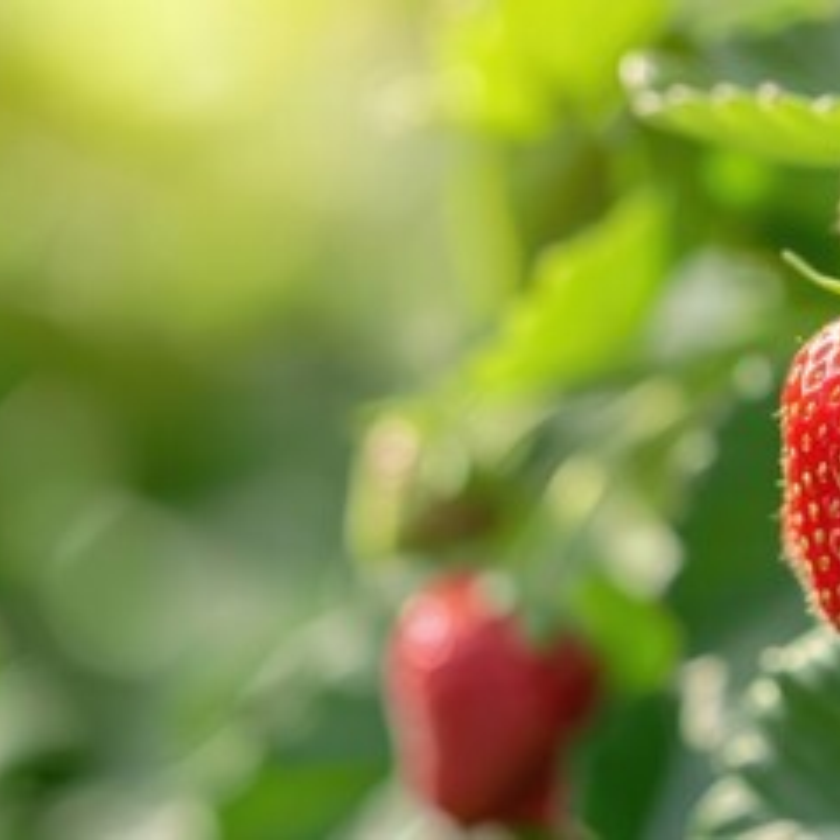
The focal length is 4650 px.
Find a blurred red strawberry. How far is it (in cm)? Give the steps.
Pixel: (484, 708)
Edge pixels: (439, 579), (526, 824)
Apparent size = sqrt((526 - 439)^2 + (824 - 579)^2) = 260 px
Actual size ≈ 3.9 cm
Depth = focal length * actual size / apparent size = 4650 * 3.9 / 260 = 69.8 cm
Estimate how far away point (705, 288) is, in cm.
70.3
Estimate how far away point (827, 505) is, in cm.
47.8
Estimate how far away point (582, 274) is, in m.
0.646
